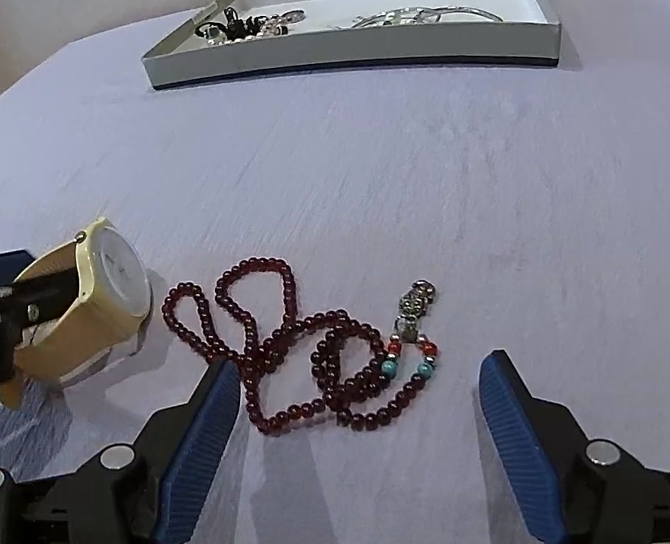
Query: What's the 3D distance the spot at pixel (x=633, y=260) to the spot at pixel (x=48, y=217) (mm)?
Result: 291
Query: What is the distance between the camera and the spot at pixel (x=206, y=532) (mm)?
Result: 114
Query: How much farther from the viewer is the spot at pixel (x=105, y=72) than the spot at pixel (x=48, y=217) (mm)?
Result: 170
Query: which is deeper the spot at pixel (x=633, y=260) or the spot at pixel (x=220, y=268)
Result: spot at pixel (x=220, y=268)
